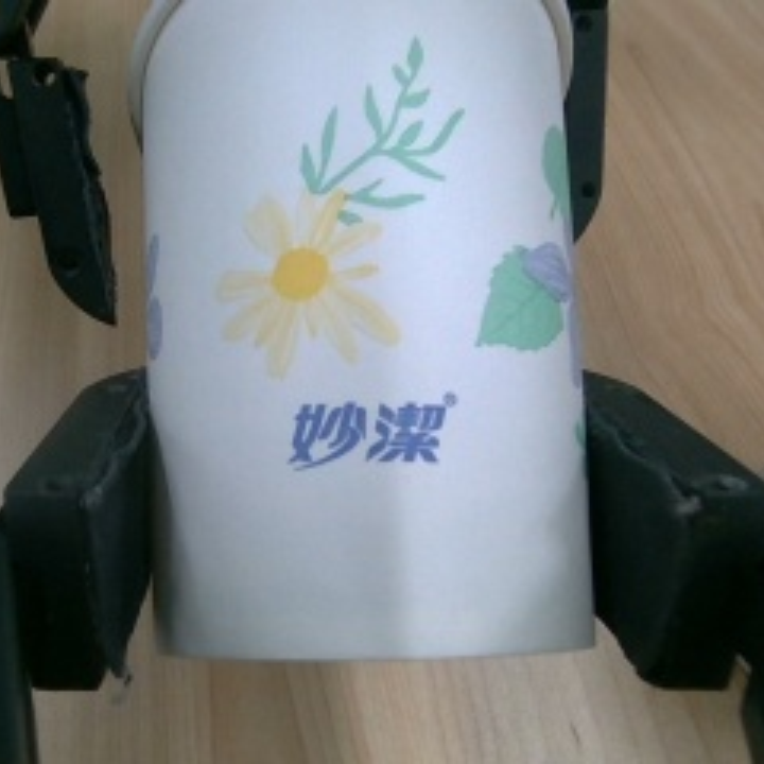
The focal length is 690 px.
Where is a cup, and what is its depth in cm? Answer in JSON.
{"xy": [370, 533], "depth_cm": 6.9}
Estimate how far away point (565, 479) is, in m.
0.074
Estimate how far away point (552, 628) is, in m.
0.071
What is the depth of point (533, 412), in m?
0.072
